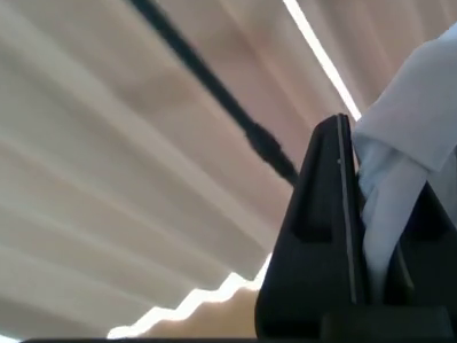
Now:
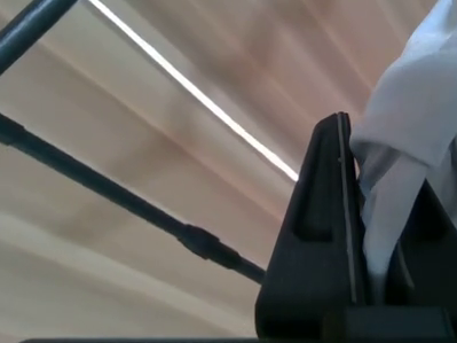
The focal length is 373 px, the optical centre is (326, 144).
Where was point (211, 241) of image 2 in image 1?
[274, 146]
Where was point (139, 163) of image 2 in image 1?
[210, 50]
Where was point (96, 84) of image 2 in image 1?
out of view
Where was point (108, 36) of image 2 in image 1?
out of view
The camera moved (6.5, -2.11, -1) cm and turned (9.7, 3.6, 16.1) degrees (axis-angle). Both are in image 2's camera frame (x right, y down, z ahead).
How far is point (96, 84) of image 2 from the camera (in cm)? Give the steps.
Same point in image 1: out of view, so can't triangulate
Estimated depth ≈ 53.5 cm
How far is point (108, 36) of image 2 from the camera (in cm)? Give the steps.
Same point in image 1: out of view, so can't triangulate
Estimated depth ≈ 51.1 cm
